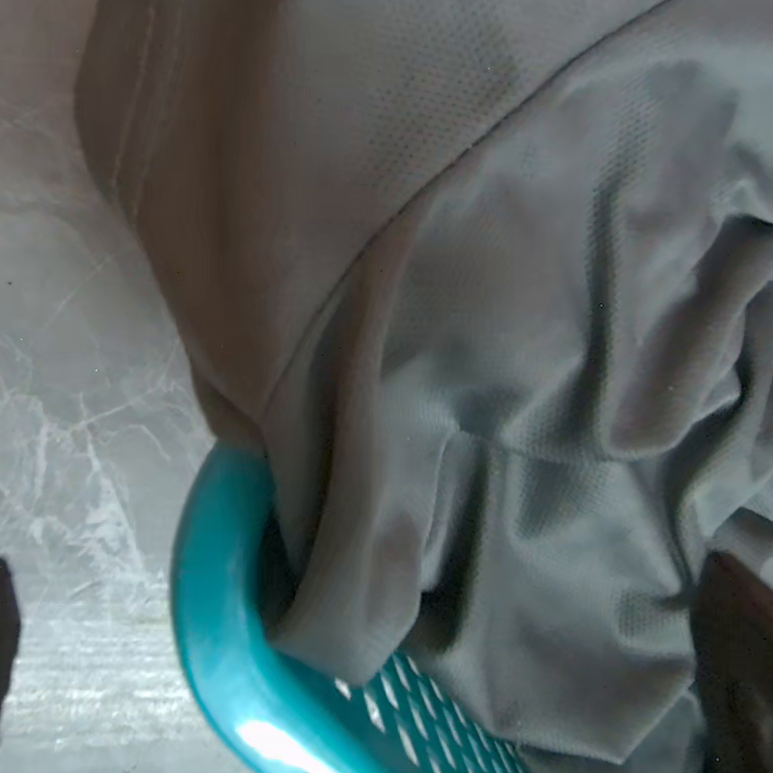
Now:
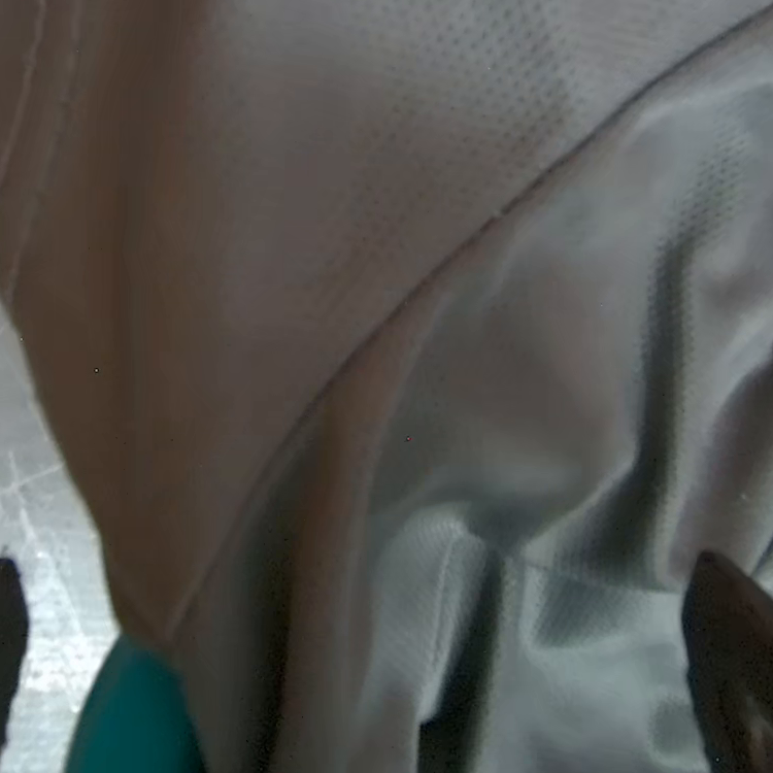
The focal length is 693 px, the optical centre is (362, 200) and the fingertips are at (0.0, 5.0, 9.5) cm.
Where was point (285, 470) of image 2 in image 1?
[331, 314]
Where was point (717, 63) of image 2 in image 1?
[619, 46]
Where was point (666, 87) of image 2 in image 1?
[584, 62]
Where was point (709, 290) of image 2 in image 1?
[631, 219]
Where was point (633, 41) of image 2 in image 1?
[559, 31]
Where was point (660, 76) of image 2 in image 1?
[579, 55]
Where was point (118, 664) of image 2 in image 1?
[216, 463]
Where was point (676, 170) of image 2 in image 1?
[601, 127]
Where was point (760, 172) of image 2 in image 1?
[664, 131]
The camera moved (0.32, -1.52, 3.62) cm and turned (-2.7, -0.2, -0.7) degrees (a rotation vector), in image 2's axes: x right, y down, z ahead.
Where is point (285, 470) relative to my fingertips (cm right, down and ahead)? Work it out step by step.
In image 1: (331, 314)
Lens distortion: small
With the camera's turn undone = (331, 314) rotated by (2.7, 0.2, 0.7) degrees = (332, 280)
Parallax in y = 280 − 470 = -190 px
Pixels from centre = 280 − 200 = 80 px
Depth = (focal length × move down − pixels from centre × move ahead) ÷ parallax = (693 × (-1.52) − 80 × 3.62) ÷ (-190) = (-1053.36 − 289.6) ÷ (-190) = -1342.96 ÷ (-190) = 7.1 cm
Right of the camera = (x − centre x) × depth ÷ focal length = (285 − 362) × 7.1 ÷ 693 = -0.8 cm
Down from the camera = (y − centre y) × depth ÷ focal length = (470 − 200) × 7.1 ÷ 693 = 2.8 cm
From the fingertips = (right, down, depth) − fingertips = (-0.8, 2.8, 7.1) − (0.0, 5.0, 9.5) = (-0.8, -2.2, -2.4) cm
Is that point where the fingertips would close? no
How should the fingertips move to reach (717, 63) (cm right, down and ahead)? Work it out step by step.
In image 1: (619, 46)
Lens distortion: small
With the camera's turn undone = (619, 46) rotated by (2.7, 0.2, 0.7) degrees = (627, 14)
Parallax in x = 627 − 717 = -90 px
Pixels from centre = 627 − 362 = 265 px
Depth = (focal length × move right − pixels from centre × move ahead) ÷ parallax = (693 × 0.32 − 265 × 3.62) ÷ (-90) = (221.76 − 959.3) ÷ (-90) = -737.54 ÷ (-90) = 8.2 cm
Right of the camera = (x − centre x) × depth ÷ focal length = (717 − 362) × 8.2 ÷ 693 = 4.2 cm
Down from the camera = (y − centre y) × depth ÷ focal length = (63 − 200) × 8.2 ÷ 693 = -1.6 cm
From the fingertips = (right, down, depth) − fingertips = (4.2, -1.6, 8.2) − (0.0, 5.0, 9.5) = (4.2, -6.6, -1.3) cm
Is that point where the fingertips would close? no
